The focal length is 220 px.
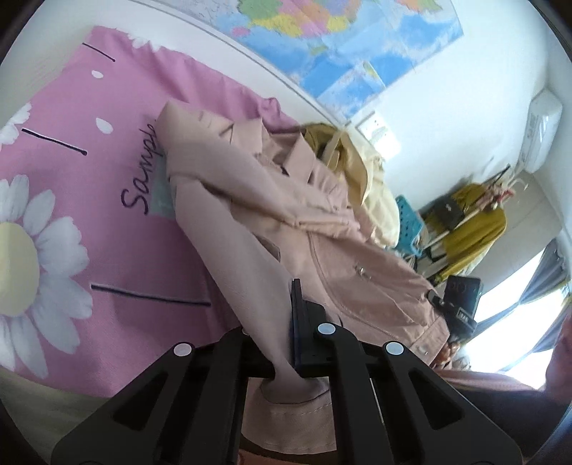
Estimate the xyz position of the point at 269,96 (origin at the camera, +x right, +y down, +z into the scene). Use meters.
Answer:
(-0.036, -0.342, 0.471)

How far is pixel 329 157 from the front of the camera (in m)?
0.481

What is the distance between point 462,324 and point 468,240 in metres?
0.964

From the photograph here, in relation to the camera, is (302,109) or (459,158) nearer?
(302,109)

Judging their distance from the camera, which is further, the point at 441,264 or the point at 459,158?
the point at 441,264

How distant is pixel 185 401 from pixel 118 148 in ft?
0.913

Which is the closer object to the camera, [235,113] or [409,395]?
[409,395]

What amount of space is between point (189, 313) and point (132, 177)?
164 millimetres

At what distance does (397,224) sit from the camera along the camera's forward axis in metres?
0.604

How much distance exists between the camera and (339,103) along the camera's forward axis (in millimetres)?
515

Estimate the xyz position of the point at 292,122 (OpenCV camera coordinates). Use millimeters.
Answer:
(24, -301, 542)

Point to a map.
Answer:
(339, 39)

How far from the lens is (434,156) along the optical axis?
0.726 meters

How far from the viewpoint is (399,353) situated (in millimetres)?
64

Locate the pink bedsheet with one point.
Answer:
(89, 214)

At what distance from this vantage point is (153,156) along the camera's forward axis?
240 millimetres

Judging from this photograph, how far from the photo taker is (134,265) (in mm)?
164

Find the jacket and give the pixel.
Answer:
(271, 229)

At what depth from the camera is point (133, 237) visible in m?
0.176

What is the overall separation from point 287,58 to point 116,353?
58.7 cm
